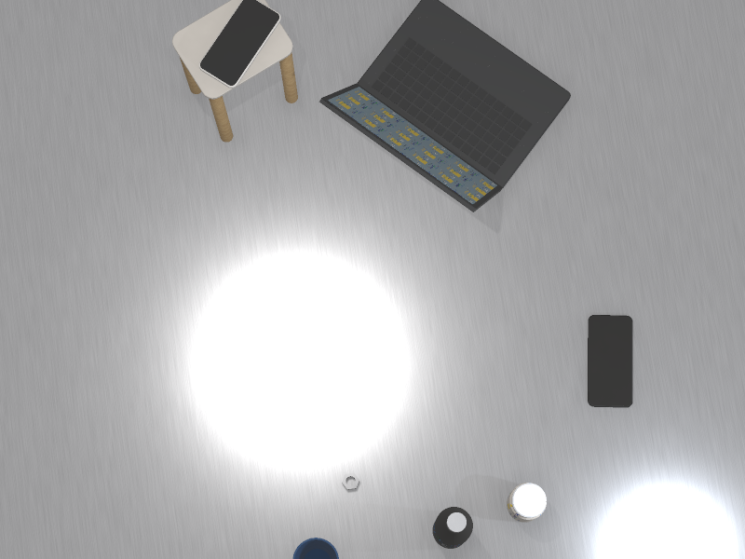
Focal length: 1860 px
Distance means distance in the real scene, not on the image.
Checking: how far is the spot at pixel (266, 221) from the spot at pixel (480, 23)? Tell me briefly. About 1.7 feet, straight-line.
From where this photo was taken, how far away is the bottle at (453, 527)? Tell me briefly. It's about 9.4 feet away.
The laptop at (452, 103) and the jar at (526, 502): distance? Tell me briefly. Approximately 2.3 feet.
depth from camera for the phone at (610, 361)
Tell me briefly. It's 10.3 feet away.
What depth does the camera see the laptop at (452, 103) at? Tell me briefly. I'd say 10.5 feet.
